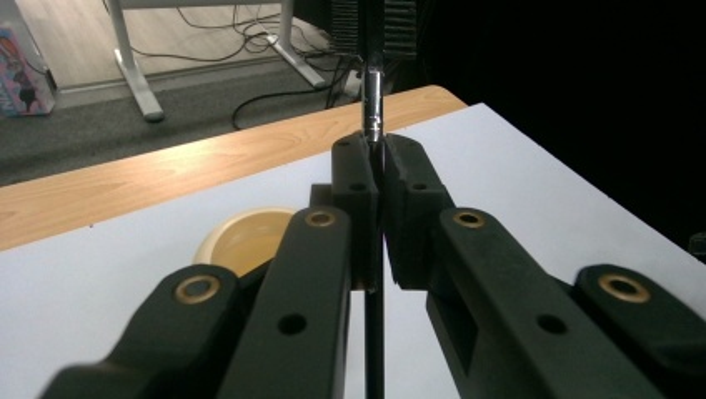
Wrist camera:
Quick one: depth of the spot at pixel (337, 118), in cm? About 54.9 cm.
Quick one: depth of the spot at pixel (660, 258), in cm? About 46.4 cm.
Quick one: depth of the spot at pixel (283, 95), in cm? About 167.0 cm.
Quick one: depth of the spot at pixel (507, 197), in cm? About 47.5 cm.
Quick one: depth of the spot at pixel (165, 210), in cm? About 35.1 cm.
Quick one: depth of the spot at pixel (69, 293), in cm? About 27.8 cm.
